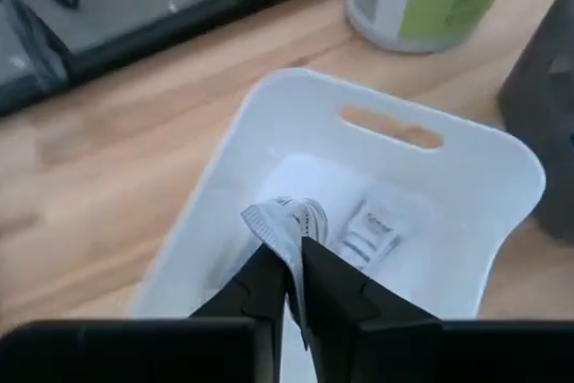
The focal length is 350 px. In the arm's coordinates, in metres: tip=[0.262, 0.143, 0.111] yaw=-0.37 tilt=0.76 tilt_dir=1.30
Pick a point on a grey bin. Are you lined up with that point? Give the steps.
Grey bin: pixel (549, 92)
Spot straight below the gripper: (294, 298)
Error right in the picture: about 0.142 m
Error up in the picture: about 0.099 m
Picture right, in the arm's axes = (cos(yaw), sin(yaw)) = (cos(-0.37), sin(-0.37)) = (0.932, -0.362)
Picture up, in the arm's axes = (-sin(yaw), cos(yaw)) = (0.362, 0.932)
Move = error right * picture right + error up * picture up = 0.142 * (0.932, -0.362) + 0.099 * (0.362, 0.932) = (0.168, 0.041) m
Goal = tip + move = (0.262, 0.143) + (0.168, 0.041) = (0.430, 0.184) m
Length of the move = sqrt(0.168^2 + 0.041^2) = 0.173 m
Lined up (within 0.02 m)? 0.173 >= 0.02, so no
